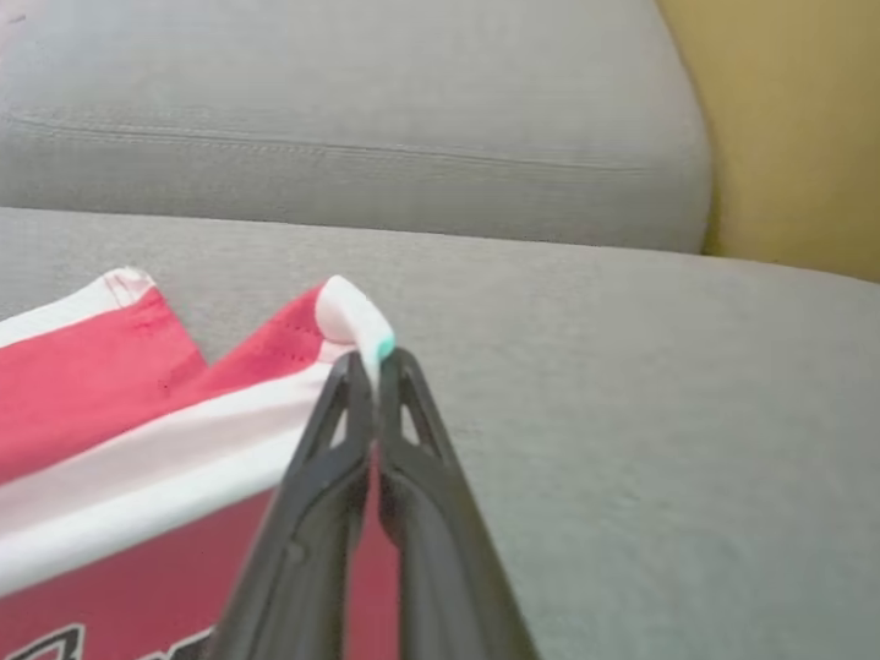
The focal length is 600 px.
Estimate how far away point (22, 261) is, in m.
0.275
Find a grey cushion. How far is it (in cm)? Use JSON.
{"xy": [351, 43], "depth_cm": 43.0}
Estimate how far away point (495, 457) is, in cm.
21.9
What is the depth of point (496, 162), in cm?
40.7
